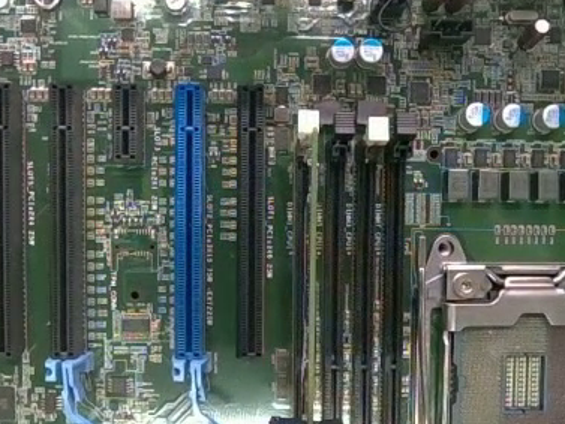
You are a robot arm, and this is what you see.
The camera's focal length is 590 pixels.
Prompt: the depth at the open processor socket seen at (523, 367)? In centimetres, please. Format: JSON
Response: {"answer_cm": 20.0}

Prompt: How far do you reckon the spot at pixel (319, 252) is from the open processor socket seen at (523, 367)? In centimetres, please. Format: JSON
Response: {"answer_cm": 8.2}

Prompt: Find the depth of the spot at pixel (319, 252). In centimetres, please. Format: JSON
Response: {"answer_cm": 20.1}

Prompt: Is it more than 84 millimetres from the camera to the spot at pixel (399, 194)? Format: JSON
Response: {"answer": true}

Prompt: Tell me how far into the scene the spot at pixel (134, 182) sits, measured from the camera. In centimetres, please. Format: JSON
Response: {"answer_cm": 20.1}

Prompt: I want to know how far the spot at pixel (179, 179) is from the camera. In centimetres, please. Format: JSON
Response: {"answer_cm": 19.3}

